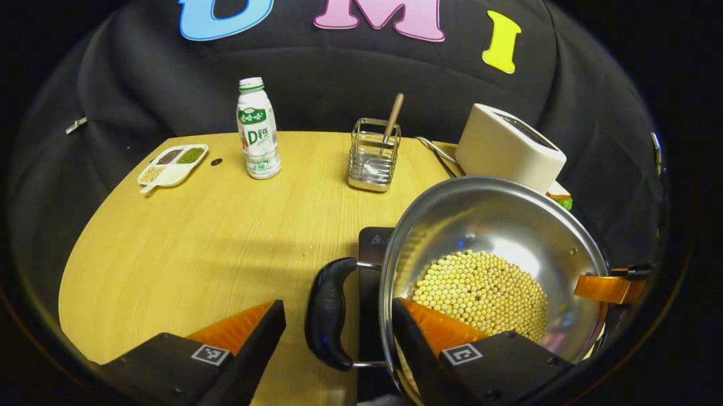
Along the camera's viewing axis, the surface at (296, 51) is 43.7 cm out.
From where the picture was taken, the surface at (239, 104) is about 26.9 cm away.
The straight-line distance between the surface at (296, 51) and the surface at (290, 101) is 17.1 cm.
